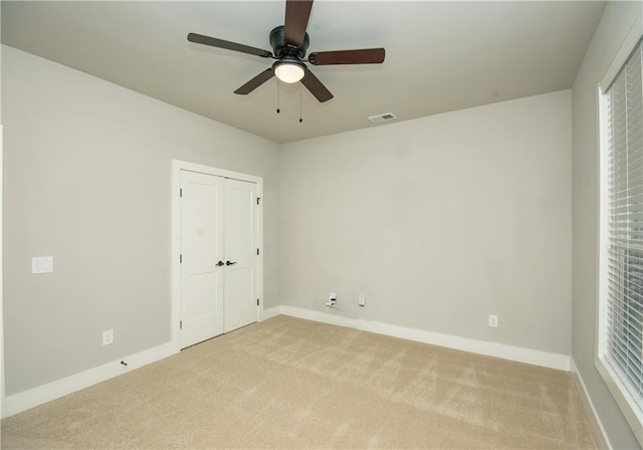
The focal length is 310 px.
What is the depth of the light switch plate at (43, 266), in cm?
258.0
